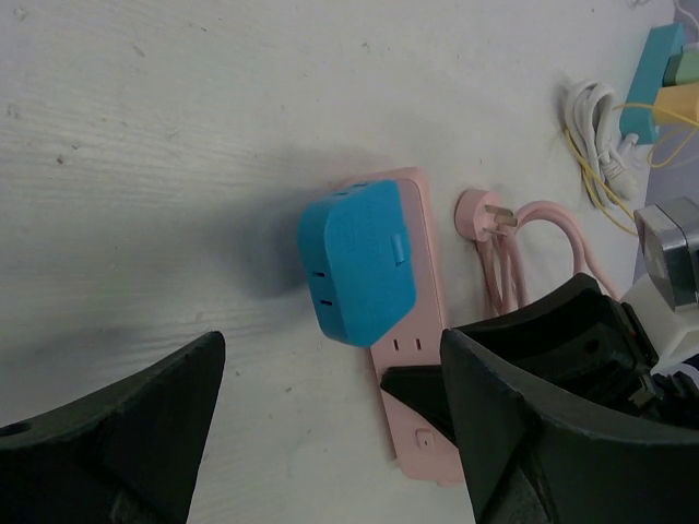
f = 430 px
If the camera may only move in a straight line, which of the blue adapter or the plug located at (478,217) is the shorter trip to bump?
The blue adapter
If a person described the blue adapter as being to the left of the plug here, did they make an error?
No
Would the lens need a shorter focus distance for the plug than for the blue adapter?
No
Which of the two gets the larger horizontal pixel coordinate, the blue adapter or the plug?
The plug
